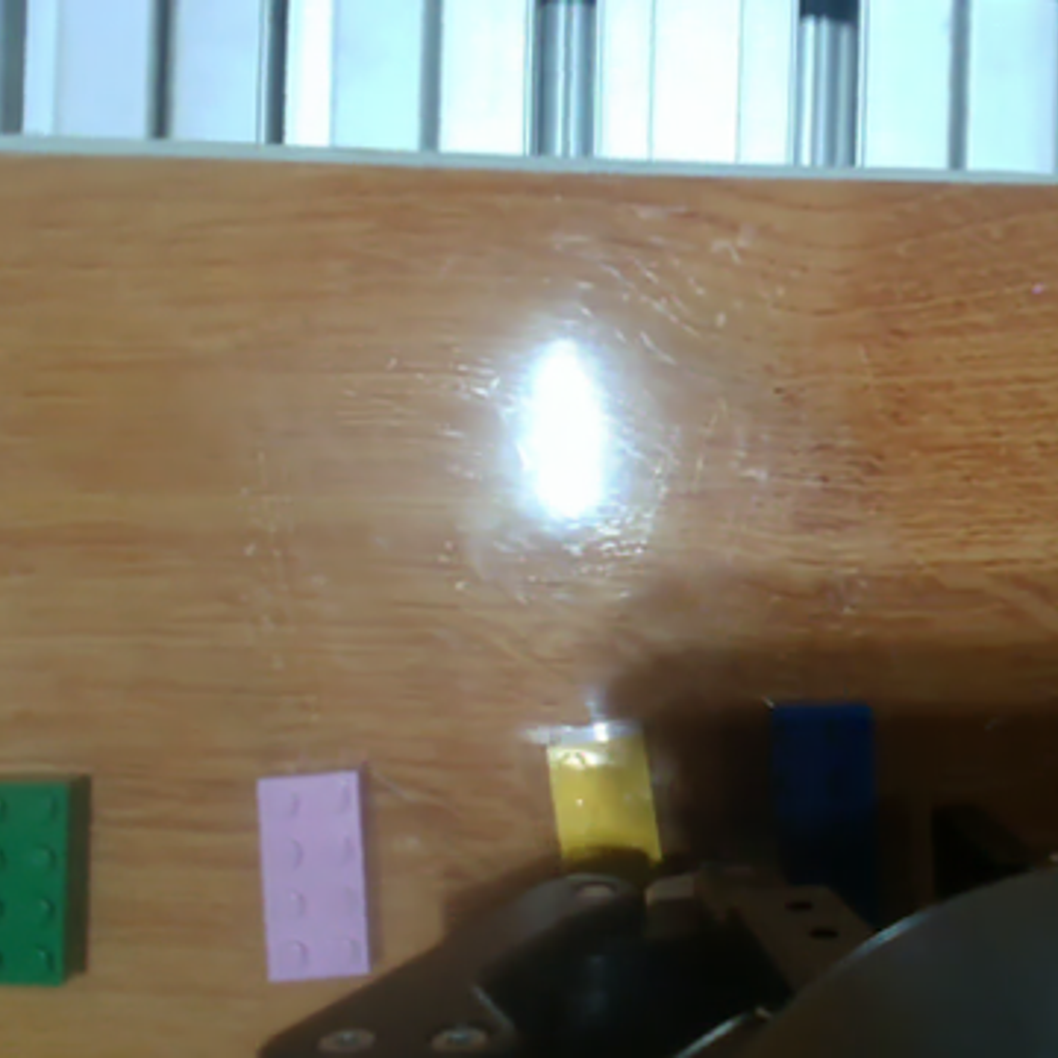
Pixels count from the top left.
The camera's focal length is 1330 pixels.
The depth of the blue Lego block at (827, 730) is 8.5 inches.
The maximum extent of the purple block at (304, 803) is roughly 1.2 inches.
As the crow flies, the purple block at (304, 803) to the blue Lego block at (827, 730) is 3.3 inches.
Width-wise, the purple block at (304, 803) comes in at 0.6 inches.
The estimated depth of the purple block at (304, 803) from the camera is 8.4 inches.
